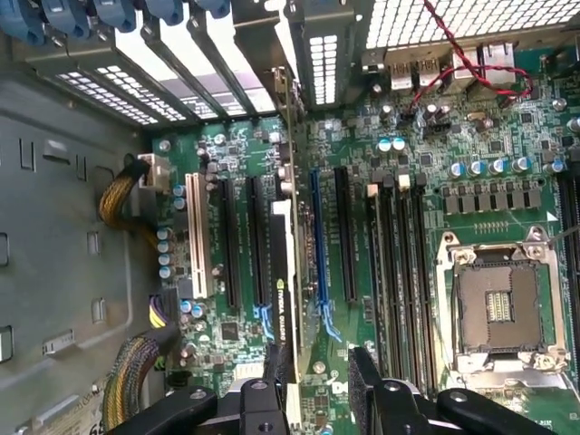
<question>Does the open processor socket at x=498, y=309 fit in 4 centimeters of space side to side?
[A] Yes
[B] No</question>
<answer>B</answer>
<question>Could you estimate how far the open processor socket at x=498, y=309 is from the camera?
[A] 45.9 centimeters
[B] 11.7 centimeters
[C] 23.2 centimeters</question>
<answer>C</answer>
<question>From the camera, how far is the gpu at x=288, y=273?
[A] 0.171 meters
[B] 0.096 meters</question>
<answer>A</answer>
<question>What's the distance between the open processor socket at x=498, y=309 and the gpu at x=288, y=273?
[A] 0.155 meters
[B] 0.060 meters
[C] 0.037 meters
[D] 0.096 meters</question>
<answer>A</answer>
